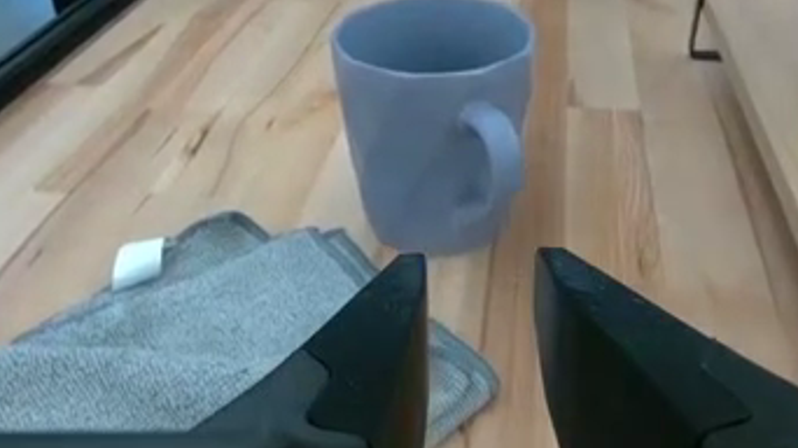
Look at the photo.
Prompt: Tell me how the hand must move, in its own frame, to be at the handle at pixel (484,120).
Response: Right 0.019 metres, down 0.034 metres and forward 0.186 metres.

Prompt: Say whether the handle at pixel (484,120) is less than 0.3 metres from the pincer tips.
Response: Yes.

